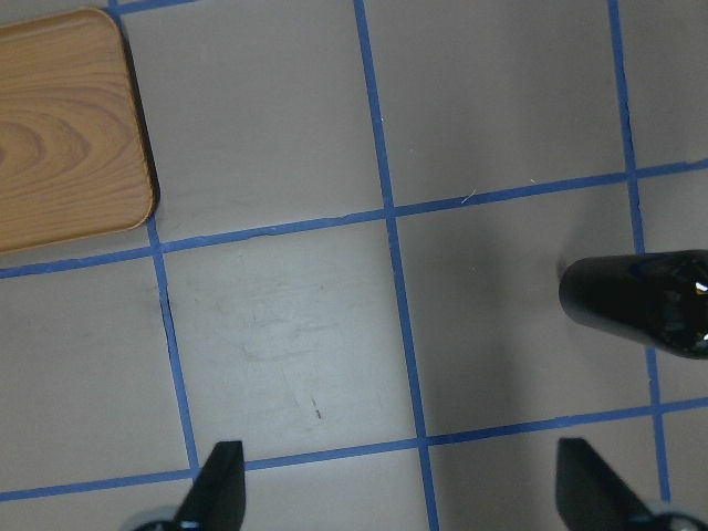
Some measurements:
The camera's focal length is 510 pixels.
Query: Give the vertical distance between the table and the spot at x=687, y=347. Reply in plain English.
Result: Its height is 194 millimeters.
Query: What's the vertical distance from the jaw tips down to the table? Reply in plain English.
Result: I'd estimate 363 millimeters.
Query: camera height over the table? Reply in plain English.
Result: The camera is at 519 millimeters.
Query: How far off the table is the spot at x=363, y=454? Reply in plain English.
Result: Its height is 0 millimeters.
